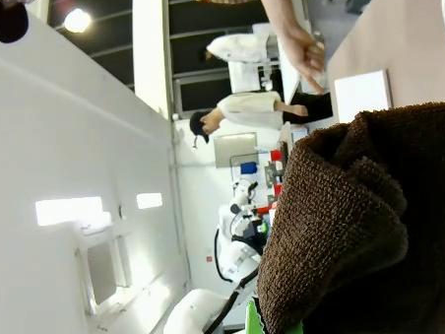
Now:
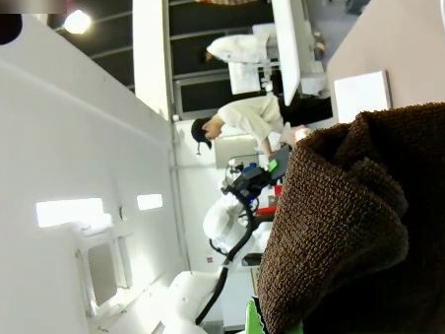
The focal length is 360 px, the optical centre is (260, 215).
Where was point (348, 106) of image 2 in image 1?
[348, 106]
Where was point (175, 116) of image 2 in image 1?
[175, 115]
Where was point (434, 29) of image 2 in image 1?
[435, 28]
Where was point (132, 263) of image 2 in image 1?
[131, 262]
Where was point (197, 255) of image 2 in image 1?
[196, 254]
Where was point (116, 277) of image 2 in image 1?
[116, 276]
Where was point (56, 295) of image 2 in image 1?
[55, 293]
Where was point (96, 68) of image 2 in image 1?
[96, 67]
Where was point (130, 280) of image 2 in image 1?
[129, 279]
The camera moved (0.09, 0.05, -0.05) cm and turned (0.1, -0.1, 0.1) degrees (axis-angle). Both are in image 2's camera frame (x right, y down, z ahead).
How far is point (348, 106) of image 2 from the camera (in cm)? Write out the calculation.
In image 1: (348, 106)
Lens distortion: too large to triangulate
Estimated depth ≈ 71.5 cm
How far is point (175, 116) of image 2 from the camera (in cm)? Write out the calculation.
In image 1: (175, 115)
Lens distortion: too large to triangulate
Estimated depth ≈ 630.7 cm
